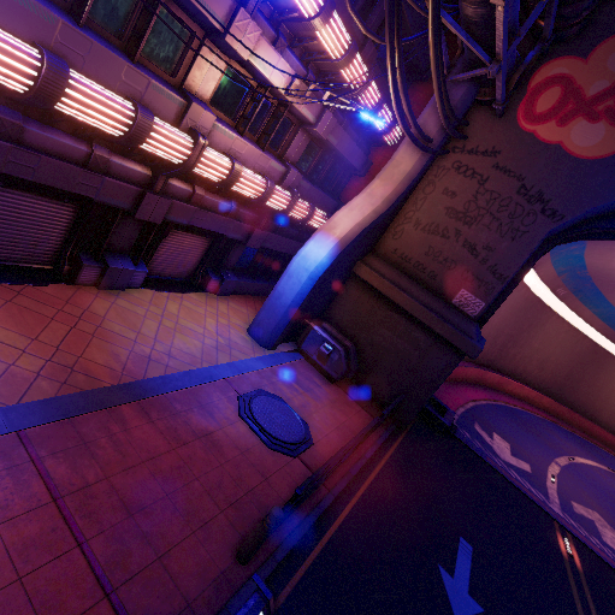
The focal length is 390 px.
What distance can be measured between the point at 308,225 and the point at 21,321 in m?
11.9

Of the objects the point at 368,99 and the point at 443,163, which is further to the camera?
the point at 443,163

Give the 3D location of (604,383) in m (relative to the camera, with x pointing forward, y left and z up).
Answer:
(39.14, -28.19, -7.09)

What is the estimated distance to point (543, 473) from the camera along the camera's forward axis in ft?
67.5

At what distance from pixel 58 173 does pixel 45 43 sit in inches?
93.4

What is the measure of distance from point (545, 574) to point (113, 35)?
691 inches

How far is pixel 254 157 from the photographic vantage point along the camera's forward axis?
37.9 ft

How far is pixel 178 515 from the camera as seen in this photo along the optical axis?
20.0ft

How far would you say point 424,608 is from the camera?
7946mm

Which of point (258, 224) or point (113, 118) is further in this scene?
point (258, 224)

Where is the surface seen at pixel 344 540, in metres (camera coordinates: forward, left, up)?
(8.14, -0.72, -4.70)

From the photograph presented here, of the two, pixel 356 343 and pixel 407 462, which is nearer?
pixel 407 462

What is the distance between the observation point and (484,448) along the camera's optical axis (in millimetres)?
18504

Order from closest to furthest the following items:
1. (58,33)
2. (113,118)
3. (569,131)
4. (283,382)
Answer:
(58,33), (113,118), (283,382), (569,131)

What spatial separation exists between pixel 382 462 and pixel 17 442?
30.6 feet

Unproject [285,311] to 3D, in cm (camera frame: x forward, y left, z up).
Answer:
(1268, 76, -9)

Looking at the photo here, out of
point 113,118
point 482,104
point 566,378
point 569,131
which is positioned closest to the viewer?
point 113,118

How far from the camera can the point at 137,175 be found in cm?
923

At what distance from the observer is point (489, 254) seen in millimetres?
13720

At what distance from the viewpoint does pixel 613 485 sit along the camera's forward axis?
27773 mm

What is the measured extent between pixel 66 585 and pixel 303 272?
9391 millimetres

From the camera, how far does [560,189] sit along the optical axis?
12.8 metres

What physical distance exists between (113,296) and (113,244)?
55.9 inches
